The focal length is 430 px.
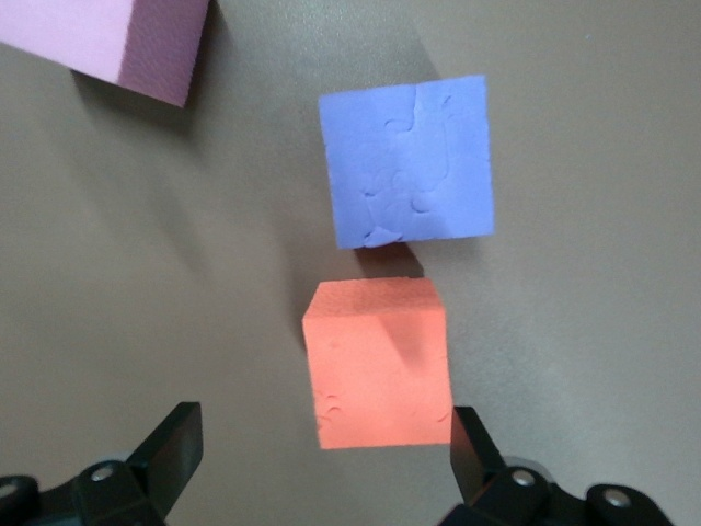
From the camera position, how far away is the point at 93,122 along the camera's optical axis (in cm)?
22.1

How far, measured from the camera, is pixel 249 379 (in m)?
0.249

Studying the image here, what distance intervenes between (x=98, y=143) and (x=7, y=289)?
0.342 feet

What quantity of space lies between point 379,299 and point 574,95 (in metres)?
0.140

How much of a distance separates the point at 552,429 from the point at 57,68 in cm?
33.5

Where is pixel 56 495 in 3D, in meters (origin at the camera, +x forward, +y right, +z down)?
(0.103, -0.073, 0.056)

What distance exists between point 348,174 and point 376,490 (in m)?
0.200

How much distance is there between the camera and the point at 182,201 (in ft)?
0.748

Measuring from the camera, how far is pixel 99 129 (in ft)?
0.728

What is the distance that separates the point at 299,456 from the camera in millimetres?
259

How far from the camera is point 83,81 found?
0.217 m

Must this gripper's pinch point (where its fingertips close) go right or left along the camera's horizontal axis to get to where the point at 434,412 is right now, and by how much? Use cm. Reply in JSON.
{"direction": "right", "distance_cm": 4.5}

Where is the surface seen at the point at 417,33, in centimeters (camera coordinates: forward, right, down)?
(20.5, 3.1, -11.4)

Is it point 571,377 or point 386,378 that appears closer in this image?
point 386,378

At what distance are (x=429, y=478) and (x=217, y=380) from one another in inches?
5.58

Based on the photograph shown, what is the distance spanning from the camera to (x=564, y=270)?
227mm

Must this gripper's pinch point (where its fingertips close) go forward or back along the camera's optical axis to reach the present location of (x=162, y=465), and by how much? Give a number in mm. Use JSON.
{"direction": "back", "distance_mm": 44}

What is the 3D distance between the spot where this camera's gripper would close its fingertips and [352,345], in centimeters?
3.4

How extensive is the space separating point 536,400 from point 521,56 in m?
0.185

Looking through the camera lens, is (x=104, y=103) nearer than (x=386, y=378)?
No

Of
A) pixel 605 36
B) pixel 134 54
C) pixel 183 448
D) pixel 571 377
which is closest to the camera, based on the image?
pixel 183 448

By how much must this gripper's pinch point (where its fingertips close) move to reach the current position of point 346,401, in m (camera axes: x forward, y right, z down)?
(0.021, 0.007, -0.004)

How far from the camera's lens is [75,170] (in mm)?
227

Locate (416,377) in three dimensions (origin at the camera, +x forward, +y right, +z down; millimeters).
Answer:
(181, 27, 47)

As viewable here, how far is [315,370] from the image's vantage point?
0.600ft

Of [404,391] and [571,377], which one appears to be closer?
[404,391]

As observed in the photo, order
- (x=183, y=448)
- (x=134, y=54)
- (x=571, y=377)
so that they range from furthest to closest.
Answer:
1. (x=571, y=377)
2. (x=134, y=54)
3. (x=183, y=448)
